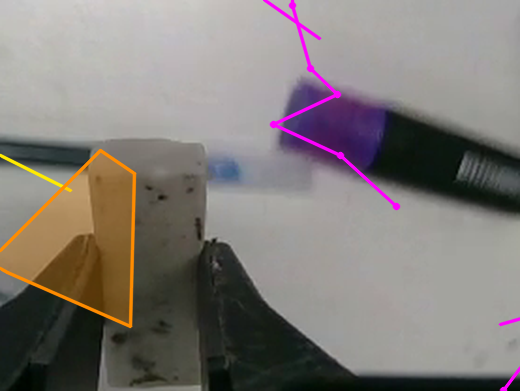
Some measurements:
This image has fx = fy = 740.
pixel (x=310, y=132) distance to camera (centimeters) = 26.3
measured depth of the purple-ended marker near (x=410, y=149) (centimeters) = 27.4
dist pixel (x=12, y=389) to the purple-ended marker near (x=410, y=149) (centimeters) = 22.0
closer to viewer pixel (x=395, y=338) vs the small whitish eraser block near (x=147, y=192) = small whitish eraser block near (x=147, y=192)
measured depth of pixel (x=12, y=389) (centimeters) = 7.2
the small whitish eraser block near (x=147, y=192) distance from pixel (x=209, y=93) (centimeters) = 14.2
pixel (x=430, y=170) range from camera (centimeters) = 27.9
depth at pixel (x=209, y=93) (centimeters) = 26.7
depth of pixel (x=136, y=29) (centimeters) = 25.7
